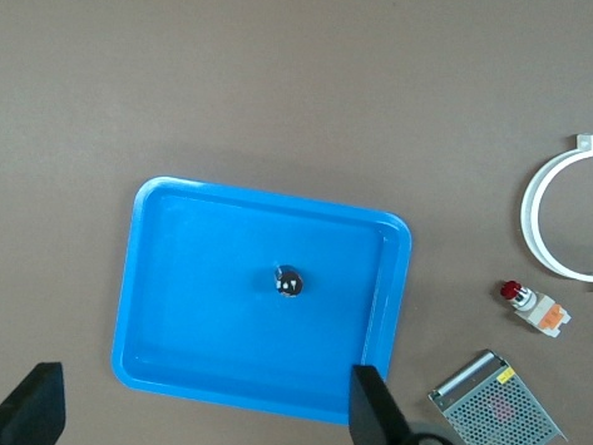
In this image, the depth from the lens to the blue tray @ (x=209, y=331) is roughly 24.1 inches.
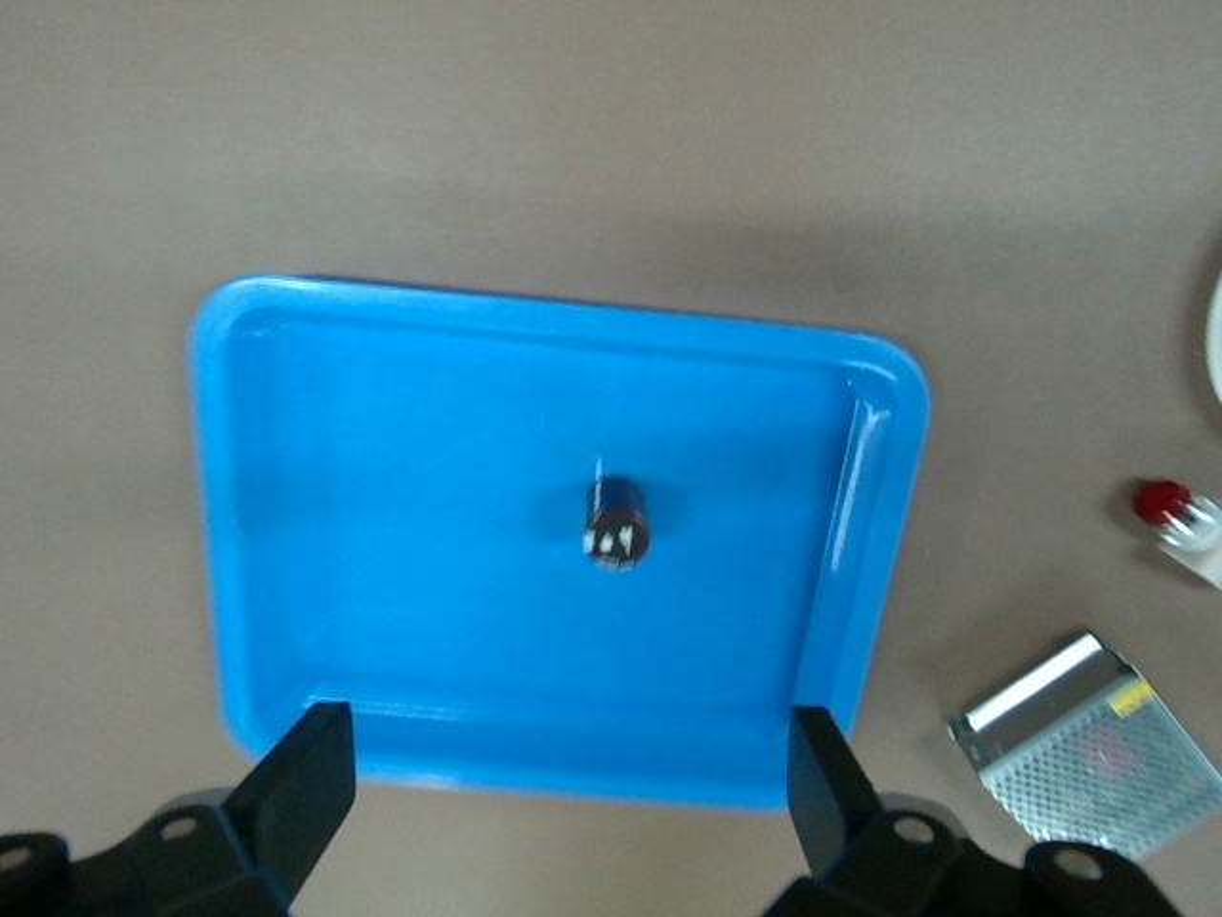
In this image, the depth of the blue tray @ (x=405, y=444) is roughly 14.5 inches.
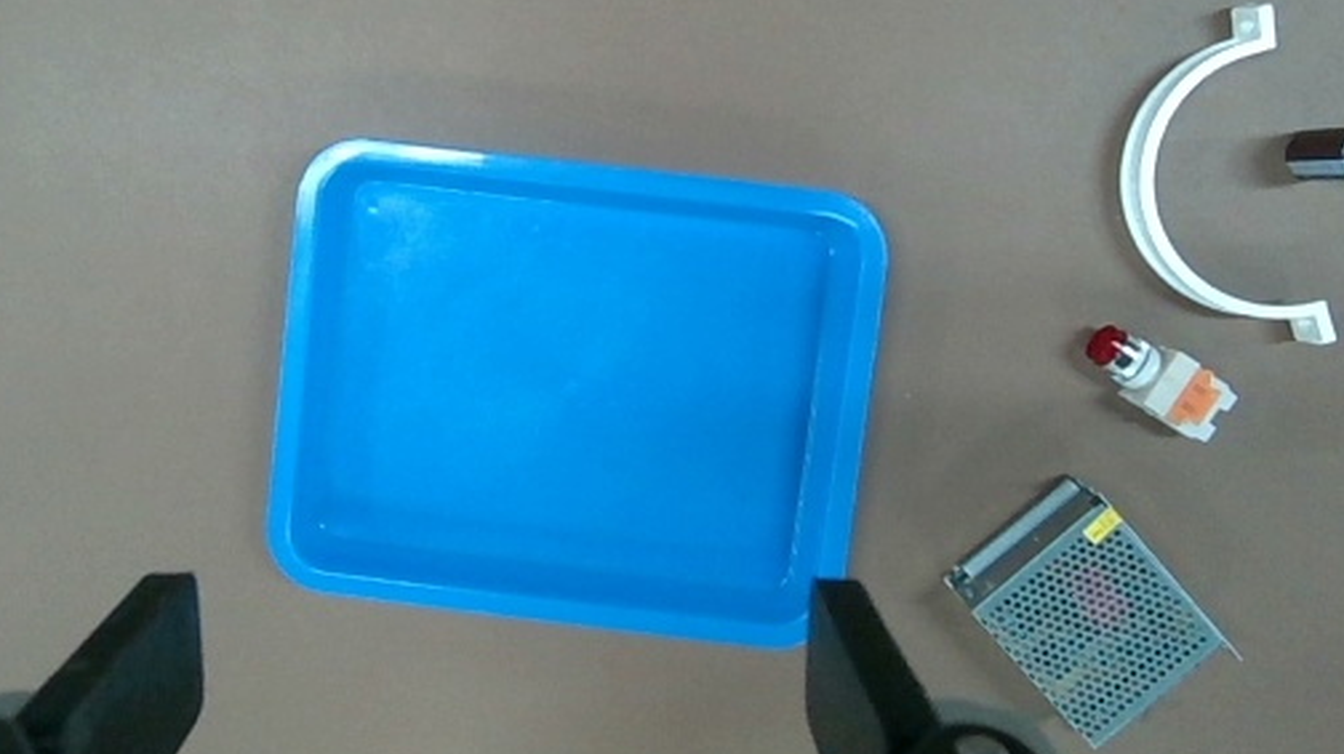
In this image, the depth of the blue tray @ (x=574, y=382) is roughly 24.1 inches.
